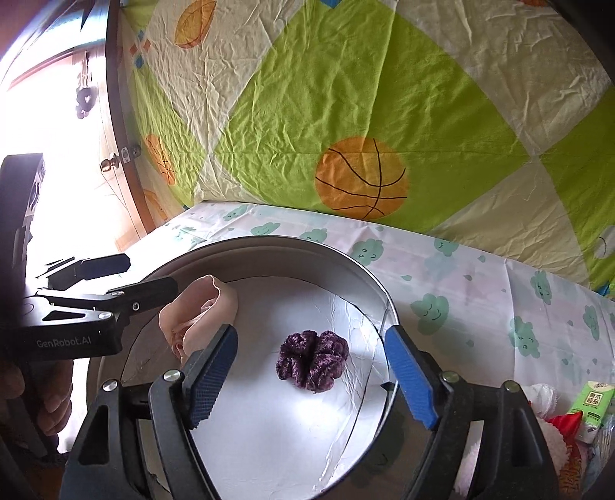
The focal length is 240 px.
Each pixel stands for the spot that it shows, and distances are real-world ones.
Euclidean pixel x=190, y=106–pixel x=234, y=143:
0.157m.
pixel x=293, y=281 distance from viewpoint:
0.282m.
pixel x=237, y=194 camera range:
0.490m.
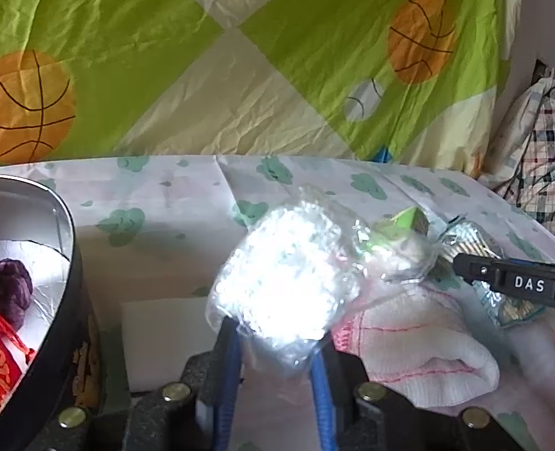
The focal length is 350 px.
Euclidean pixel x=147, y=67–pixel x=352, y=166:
0.310m.
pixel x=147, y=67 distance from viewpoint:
0.343m.
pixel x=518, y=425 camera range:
0.153m.
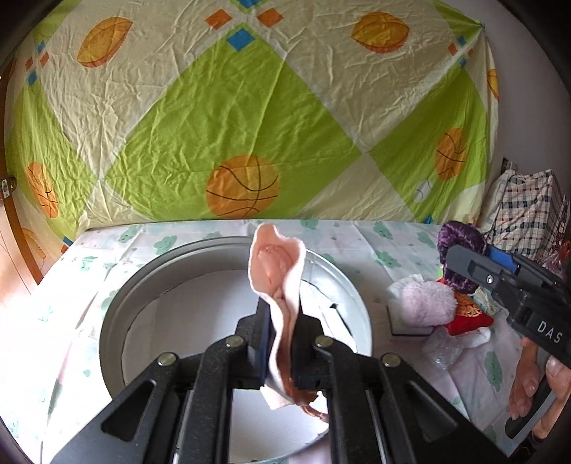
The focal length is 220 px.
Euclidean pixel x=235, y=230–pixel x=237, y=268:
0.136m.
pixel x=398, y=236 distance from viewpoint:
0.463m.
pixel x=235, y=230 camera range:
0.442m.
